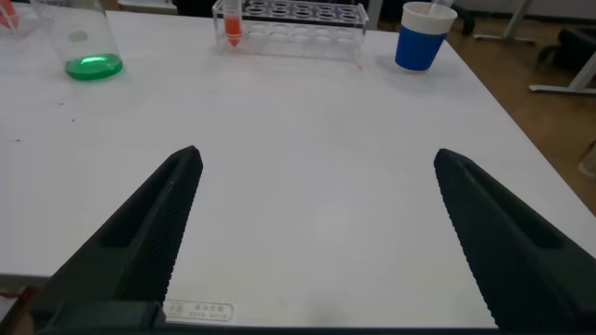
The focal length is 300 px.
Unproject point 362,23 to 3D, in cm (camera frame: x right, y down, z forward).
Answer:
(10.6, -23.3, 47.7)

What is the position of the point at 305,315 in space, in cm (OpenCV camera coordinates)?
(0.7, 10.2, 21.1)

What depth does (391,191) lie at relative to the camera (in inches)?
11.88

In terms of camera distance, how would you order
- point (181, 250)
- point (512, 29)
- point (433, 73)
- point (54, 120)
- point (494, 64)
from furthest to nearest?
1. point (512, 29)
2. point (494, 64)
3. point (433, 73)
4. point (54, 120)
5. point (181, 250)

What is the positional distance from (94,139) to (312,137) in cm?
24.4

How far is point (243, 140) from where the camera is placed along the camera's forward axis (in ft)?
1.131

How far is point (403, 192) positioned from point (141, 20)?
1.947 ft

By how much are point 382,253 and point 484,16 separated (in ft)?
12.615

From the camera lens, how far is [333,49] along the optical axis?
52.5 centimetres

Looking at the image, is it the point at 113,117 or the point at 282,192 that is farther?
the point at 113,117

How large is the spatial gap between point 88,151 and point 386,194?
0.314 meters

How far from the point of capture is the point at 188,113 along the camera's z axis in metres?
0.376

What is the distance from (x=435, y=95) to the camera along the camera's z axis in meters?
0.447

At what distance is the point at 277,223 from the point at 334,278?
0.222 ft

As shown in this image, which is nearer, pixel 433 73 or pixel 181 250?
pixel 181 250

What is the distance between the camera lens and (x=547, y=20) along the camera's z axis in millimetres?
3192

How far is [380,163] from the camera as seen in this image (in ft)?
1.083

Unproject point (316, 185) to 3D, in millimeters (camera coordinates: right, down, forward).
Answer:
(20, 15, 301)

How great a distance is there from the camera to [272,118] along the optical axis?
14.96 inches

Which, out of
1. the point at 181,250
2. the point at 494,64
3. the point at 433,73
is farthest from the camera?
the point at 494,64

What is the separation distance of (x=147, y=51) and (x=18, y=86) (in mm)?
180

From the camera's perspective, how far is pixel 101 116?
0.362m

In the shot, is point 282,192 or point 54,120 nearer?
point 282,192
